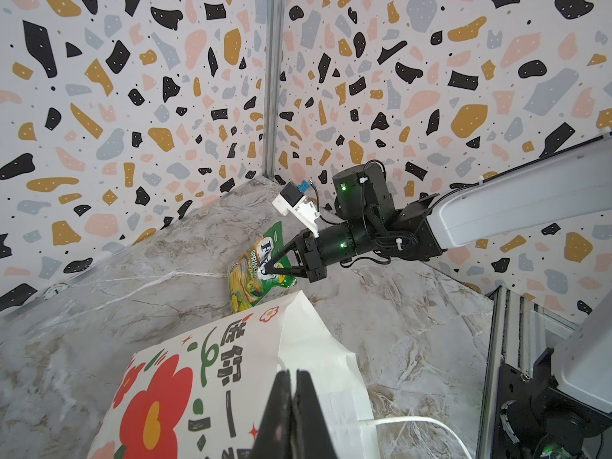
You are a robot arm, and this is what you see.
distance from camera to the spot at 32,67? It's 35.0 centimeters away.
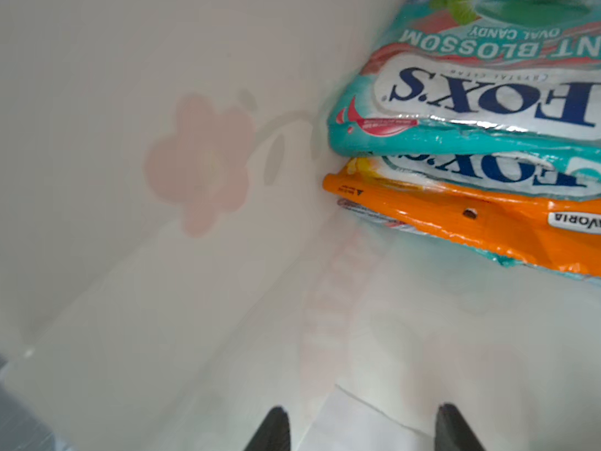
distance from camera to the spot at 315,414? It's 13.5 centimeters away.
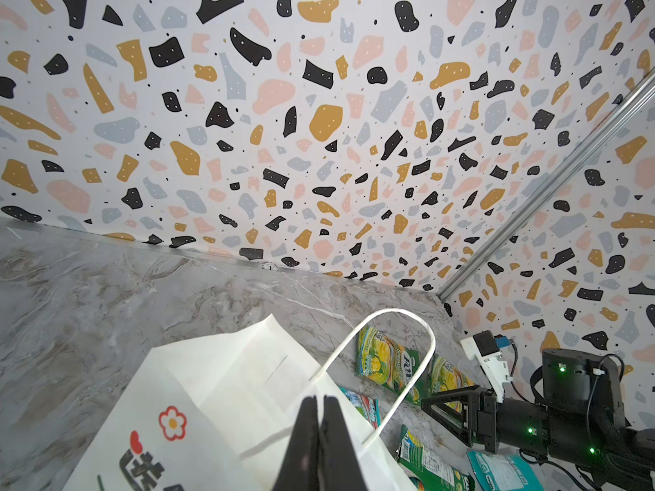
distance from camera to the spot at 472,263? It's 87.7 centimeters away.
